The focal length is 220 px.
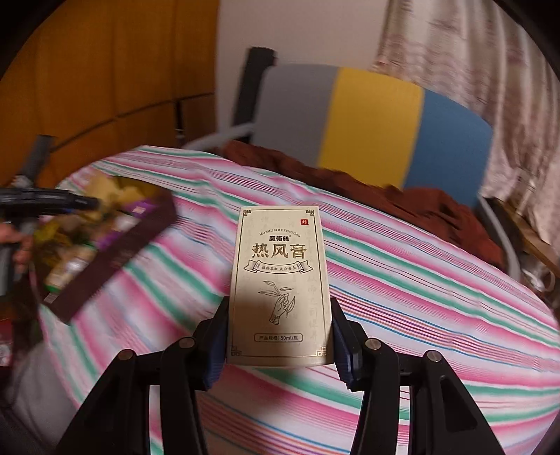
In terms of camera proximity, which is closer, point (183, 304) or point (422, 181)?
point (183, 304)

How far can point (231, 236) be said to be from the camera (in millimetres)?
309

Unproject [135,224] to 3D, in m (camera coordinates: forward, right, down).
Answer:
(0.254, -0.201, -0.028)

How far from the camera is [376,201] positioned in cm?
41.8

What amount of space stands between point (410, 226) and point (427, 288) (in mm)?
155

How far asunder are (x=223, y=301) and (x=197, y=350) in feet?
0.114

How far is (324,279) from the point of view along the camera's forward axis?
0.361ft

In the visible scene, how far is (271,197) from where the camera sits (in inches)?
15.56

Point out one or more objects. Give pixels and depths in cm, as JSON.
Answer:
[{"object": "box", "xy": [116, 266], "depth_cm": 23.8}, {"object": "brown cloth", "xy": [403, 203], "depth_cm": 47.2}, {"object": "striped tablecloth", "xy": [420, 298], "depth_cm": 25.0}]

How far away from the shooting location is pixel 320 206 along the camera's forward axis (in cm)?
38.8

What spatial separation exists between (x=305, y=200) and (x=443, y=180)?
71.2cm

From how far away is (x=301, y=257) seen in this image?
0.380 feet

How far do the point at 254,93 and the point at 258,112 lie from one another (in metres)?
0.164

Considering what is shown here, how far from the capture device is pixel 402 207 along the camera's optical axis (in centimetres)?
46.2

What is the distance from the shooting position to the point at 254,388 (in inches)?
6.42

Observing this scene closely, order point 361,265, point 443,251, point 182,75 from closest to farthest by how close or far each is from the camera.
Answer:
point 361,265 < point 443,251 < point 182,75

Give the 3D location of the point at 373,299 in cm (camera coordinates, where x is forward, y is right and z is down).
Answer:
(24.6, 11.9, 6.9)

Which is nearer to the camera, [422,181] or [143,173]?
[143,173]
